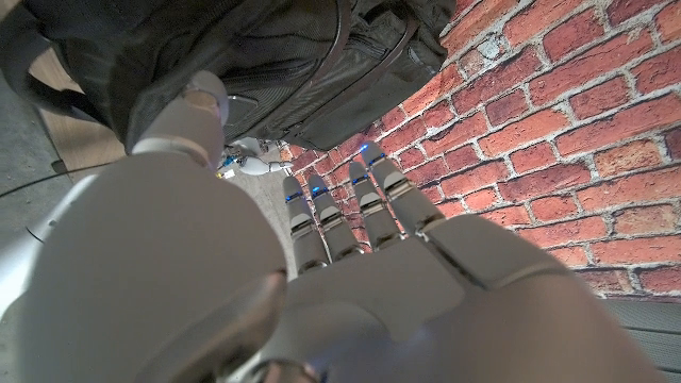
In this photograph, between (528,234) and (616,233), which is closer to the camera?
(616,233)

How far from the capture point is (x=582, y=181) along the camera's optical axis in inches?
21.99

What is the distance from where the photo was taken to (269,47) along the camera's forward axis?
0.195 meters

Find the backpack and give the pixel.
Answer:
(214,53)

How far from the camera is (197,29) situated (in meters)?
0.171

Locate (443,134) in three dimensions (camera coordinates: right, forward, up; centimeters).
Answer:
(32.6, 71.5, 17.5)

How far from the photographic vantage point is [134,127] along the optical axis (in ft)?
0.786

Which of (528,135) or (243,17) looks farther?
(528,135)

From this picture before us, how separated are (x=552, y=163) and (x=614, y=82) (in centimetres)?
17.3

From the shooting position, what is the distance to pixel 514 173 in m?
0.639

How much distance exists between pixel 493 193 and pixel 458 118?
8.80 inches

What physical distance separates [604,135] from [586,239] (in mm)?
238

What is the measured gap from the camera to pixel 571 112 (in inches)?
20.82

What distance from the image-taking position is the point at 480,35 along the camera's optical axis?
0.574 metres

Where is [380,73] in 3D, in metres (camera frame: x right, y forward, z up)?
(0.066, 0.348, 0.167)

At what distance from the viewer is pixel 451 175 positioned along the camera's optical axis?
74.3 centimetres

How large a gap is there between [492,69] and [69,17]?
72.9 centimetres

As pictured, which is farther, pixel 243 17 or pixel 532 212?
pixel 532 212
